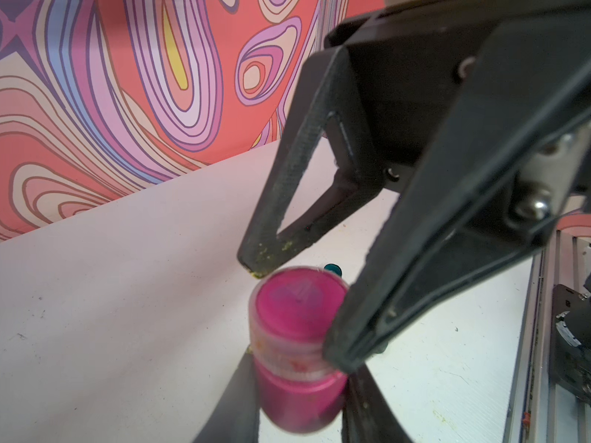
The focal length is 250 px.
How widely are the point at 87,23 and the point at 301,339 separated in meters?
0.571

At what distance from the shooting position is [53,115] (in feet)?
1.356

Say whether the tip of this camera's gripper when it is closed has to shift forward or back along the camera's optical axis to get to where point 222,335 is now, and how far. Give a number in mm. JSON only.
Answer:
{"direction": "forward", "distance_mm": 242}

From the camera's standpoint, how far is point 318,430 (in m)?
0.081

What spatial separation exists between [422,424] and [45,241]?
620mm

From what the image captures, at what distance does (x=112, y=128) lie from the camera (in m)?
0.482

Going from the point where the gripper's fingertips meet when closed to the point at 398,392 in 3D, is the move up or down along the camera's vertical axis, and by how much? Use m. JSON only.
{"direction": "down", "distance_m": 0.147}

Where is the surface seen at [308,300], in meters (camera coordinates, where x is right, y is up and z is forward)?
(0.004, -0.024, 0.080)

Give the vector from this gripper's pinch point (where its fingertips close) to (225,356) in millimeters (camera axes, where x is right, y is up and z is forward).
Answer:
(-90, -112, 223)

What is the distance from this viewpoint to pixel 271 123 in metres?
0.786

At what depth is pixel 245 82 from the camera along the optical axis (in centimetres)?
65.3

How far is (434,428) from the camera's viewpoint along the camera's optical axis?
283 millimetres

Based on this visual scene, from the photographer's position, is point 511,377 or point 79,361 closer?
point 79,361

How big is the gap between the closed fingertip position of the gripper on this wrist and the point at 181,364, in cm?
28.1

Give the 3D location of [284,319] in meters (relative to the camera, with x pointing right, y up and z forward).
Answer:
(-0.003, -0.027, 0.075)

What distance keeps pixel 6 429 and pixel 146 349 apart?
0.127 m

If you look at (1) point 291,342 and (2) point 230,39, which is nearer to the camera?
(1) point 291,342

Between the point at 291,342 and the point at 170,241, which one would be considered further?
the point at 170,241

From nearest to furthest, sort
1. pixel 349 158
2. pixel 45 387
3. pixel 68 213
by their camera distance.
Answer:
pixel 349 158
pixel 45 387
pixel 68 213

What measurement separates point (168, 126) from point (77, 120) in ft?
0.523

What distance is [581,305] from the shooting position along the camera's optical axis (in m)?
0.362

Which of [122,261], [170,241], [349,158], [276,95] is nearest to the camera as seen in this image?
[349,158]

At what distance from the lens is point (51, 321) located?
1.096 ft

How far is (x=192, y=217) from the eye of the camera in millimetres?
506

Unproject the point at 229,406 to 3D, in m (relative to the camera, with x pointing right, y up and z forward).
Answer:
(-0.018, -0.047, 0.068)

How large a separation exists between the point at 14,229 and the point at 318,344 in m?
0.619

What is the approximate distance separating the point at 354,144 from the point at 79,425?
371mm
